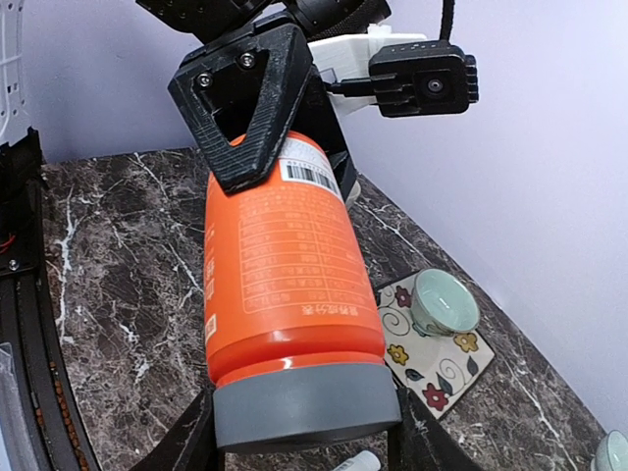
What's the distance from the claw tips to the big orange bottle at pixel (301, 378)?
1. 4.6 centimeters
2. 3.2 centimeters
2. 3.2 centimeters
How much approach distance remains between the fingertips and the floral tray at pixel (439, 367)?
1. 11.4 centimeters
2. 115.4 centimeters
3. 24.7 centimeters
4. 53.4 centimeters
3. 24.7 centimeters
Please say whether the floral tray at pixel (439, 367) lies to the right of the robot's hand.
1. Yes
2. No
1. Yes
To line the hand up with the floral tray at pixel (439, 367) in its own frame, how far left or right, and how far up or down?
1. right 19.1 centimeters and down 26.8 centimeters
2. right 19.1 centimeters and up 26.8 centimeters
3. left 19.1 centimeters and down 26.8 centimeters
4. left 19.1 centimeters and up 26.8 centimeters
1. right 19.1 centimeters and down 26.8 centimeters
